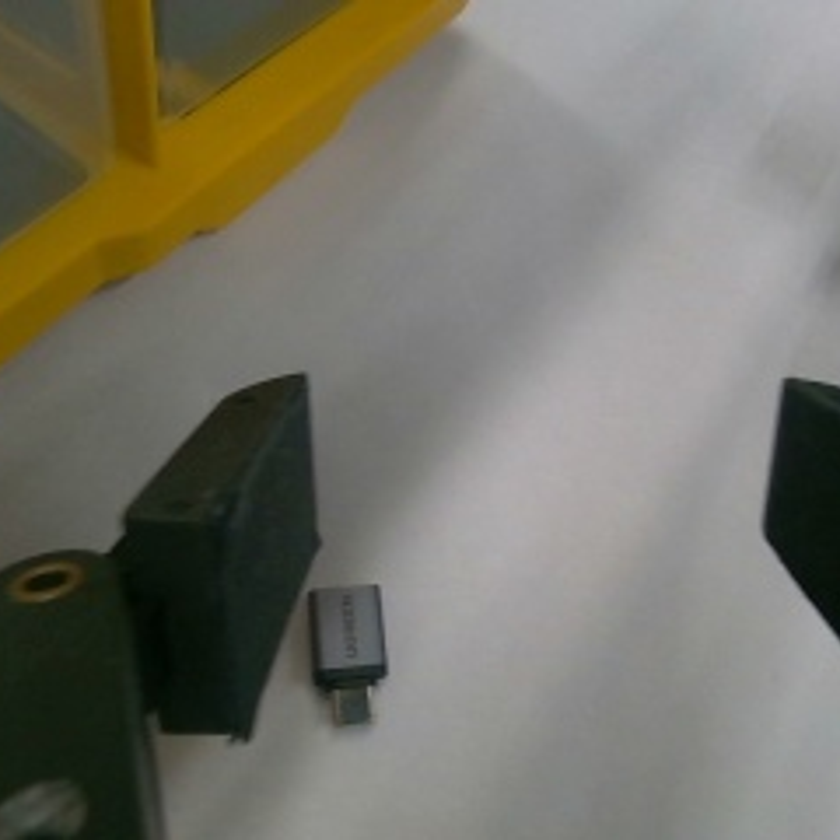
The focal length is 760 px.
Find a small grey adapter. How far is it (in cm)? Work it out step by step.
Position in the image: (348, 642)
Endpoints: (345, 590), (353, 722)
Apparent span = √((353 - 345)² + (722 - 590)²) = 132 px
True span ≈ 2.6 cm
Depth = focal length · true span / apparent span = 760 · 2.6 / 132 = 15.0 cm
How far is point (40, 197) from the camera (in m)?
0.148
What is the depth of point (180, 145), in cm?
16.9
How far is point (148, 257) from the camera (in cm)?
16.7
